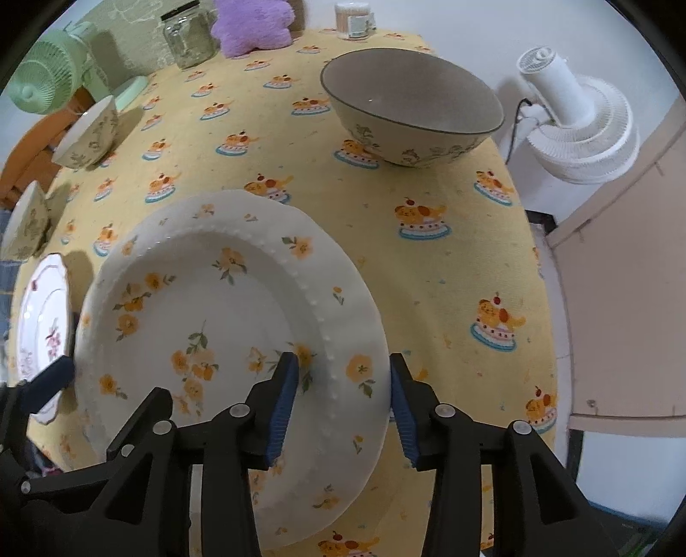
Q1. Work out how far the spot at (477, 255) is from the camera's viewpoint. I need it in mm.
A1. about 165mm

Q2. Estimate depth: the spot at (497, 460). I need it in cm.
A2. about 6.2cm

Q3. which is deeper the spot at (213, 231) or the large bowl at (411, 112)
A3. the large bowl at (411, 112)

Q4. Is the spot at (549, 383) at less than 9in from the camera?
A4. yes

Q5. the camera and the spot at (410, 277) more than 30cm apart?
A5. no

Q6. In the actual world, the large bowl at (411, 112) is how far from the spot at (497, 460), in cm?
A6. about 23.3cm

